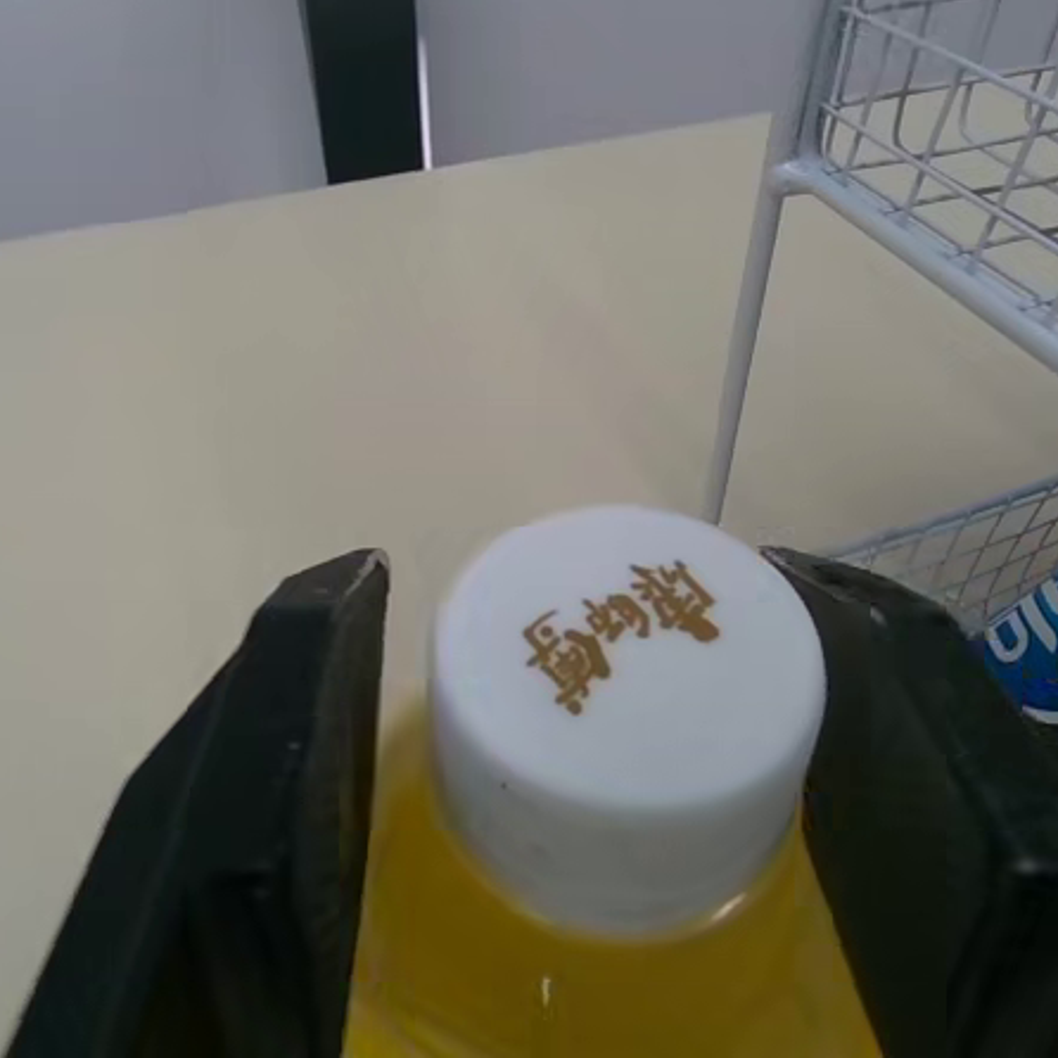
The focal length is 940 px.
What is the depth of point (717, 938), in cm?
7.6
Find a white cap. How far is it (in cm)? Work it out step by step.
Position in the image: (625, 691)
Endpoints: (627, 508), (627, 935)
Apparent size = 935 - 508 = 427 px
Actual size ~ 3.4 cm
Depth = focal length * actual size / apparent size = 940 * 3.4 / 427 = 7.5 cm
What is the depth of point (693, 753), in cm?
6.6
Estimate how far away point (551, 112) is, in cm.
65.6
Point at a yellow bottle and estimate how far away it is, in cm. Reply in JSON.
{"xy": [594, 886], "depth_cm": 6.9}
